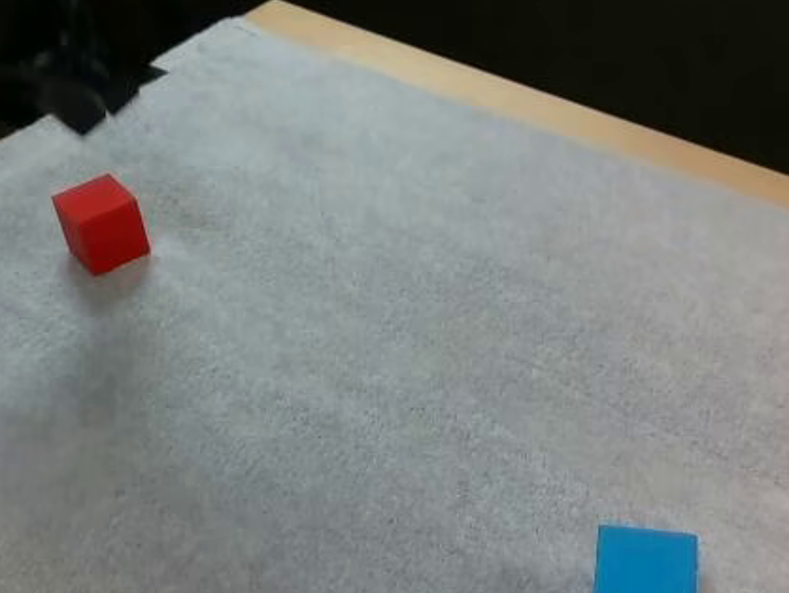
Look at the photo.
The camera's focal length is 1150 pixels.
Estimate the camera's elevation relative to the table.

42.3 centimetres.

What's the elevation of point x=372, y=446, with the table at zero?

0.0 centimetres.

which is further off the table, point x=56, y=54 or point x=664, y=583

Point x=56, y=54.

